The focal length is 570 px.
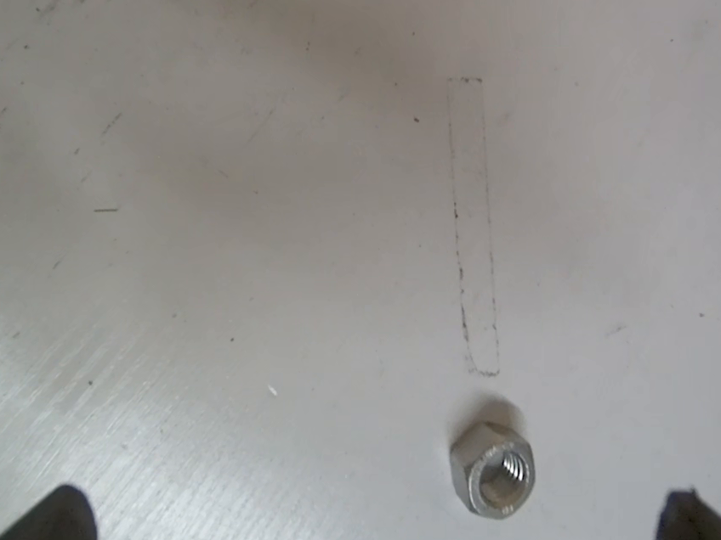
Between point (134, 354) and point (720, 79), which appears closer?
point (134, 354)

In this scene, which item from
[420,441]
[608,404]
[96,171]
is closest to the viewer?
[96,171]

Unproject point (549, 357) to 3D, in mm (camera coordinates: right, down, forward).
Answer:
(65, 27, 197)

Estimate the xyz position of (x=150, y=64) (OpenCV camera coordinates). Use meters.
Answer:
(-0.054, -0.050, 0.144)

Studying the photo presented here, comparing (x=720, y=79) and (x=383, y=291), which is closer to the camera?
(x=383, y=291)

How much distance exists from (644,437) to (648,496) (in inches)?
0.88

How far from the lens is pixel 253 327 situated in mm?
164

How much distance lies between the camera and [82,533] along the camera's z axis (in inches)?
3.93

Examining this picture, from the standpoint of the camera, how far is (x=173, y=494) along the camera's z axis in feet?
0.544

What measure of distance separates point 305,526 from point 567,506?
96mm

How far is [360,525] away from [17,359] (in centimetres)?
10.7

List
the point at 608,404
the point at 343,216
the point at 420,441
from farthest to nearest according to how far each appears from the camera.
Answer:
the point at 608,404 → the point at 420,441 → the point at 343,216

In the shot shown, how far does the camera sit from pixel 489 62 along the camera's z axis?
6.76 inches

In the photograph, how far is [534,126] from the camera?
0.592 ft

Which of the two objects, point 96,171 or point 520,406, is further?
point 520,406

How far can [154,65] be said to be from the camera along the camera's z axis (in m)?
0.144

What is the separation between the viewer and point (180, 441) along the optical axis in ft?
0.537

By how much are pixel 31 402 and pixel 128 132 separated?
2.67 inches

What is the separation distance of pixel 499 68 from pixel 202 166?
95 mm

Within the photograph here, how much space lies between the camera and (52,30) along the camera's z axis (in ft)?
0.445

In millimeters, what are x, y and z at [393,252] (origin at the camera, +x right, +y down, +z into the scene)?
(10, -6, 173)

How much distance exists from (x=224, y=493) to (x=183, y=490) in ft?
0.037

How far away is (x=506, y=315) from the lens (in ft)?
0.620
